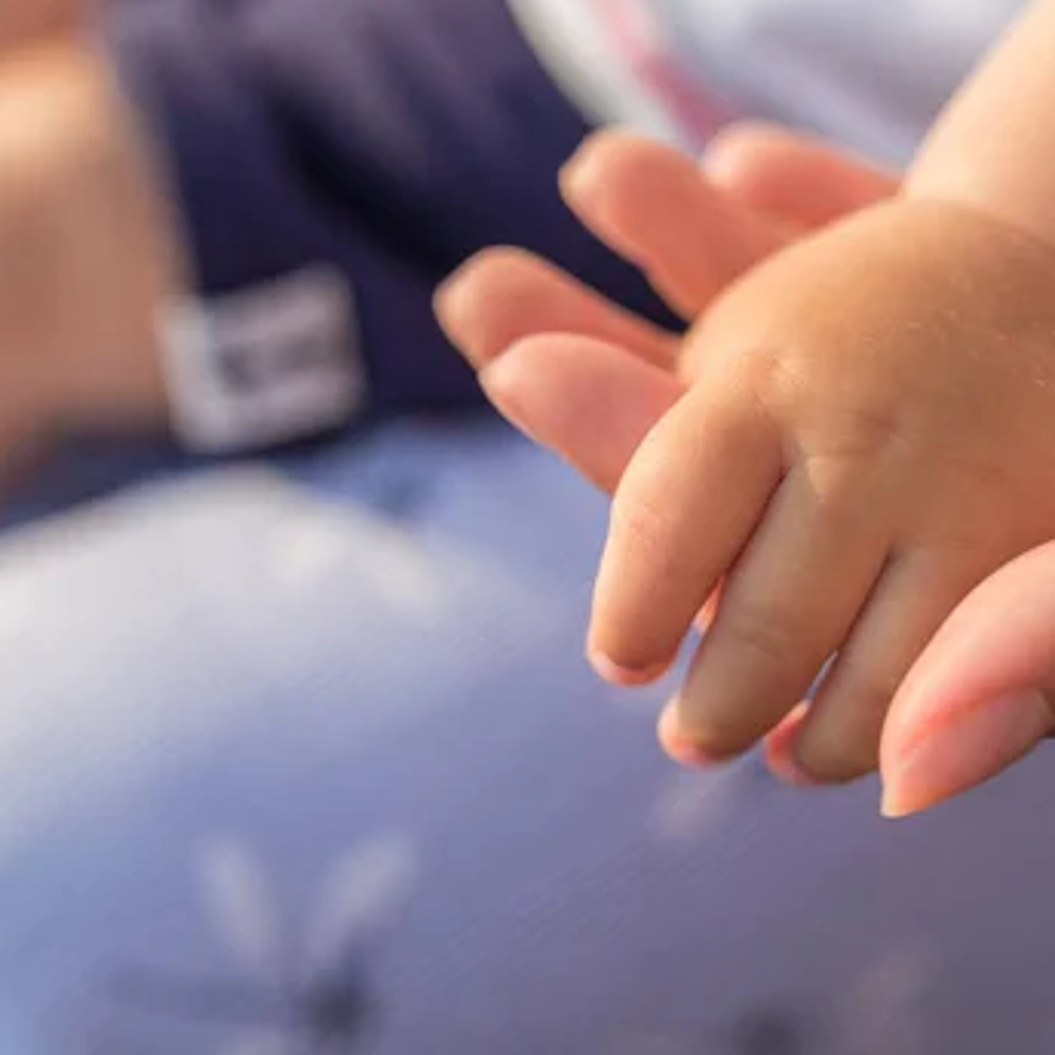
How far off is the clothing label tag from whoever took this picture?
A. 58 centimetres
B. 104 centimetres
A
From where this photo was taken, how far away is the surface at 173,32?
A. 29 centimetres
B. 120 centimetres
C. 59 centimetres
C
distance from the clothing label tag at pixel 265,363 to the surface at 777,608?
A. 26 centimetres
B. 15 centimetres
C. 45 centimetres
A
Estimate the distance between the camera and the surface at 338,798.
A. 76 centimetres
B. 18 centimetres
C. 47 centimetres
D. 29 centimetres
C
